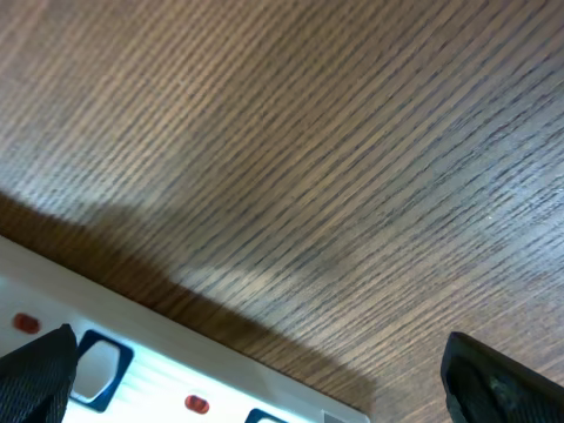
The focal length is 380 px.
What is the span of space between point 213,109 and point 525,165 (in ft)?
0.296

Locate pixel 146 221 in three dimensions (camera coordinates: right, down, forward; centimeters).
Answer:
(-4.2, 0.3, 11.6)

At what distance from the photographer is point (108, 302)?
116 mm

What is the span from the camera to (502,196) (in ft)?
0.376

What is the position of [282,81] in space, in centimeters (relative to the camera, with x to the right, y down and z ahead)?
(0.0, -3.6, 10.4)

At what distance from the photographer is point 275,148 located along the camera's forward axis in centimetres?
11.0

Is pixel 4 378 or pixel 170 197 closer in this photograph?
pixel 4 378

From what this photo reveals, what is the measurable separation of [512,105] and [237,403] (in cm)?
11.6

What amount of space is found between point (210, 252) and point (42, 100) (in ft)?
0.216

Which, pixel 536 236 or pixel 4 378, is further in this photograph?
pixel 536 236

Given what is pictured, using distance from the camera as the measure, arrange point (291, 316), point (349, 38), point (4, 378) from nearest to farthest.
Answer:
point (4, 378) → point (349, 38) → point (291, 316)

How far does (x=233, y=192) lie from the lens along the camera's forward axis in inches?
4.46

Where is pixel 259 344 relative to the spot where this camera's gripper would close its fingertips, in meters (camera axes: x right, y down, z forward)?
(-0.002, 0.011, 0.034)

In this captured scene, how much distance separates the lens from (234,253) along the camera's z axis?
0.119 metres

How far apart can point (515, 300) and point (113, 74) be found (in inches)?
5.49

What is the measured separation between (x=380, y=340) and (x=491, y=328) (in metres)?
0.036

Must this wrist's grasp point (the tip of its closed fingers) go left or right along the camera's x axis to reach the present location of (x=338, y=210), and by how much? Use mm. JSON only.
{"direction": "right", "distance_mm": 23}

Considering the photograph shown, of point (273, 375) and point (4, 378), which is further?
point (273, 375)

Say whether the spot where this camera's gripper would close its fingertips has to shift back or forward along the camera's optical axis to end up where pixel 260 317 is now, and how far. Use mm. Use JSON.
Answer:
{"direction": "forward", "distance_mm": 31}

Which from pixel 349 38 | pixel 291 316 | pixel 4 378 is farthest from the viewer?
pixel 291 316

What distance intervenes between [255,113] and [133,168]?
0.040 meters

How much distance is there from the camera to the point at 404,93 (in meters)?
0.106

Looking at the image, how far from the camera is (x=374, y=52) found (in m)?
0.103

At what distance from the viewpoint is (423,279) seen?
0.122m

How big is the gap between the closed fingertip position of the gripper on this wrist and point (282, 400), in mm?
36

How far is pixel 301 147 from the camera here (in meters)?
0.110

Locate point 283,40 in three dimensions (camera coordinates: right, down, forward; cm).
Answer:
(0.0, -4.6, 10.1)
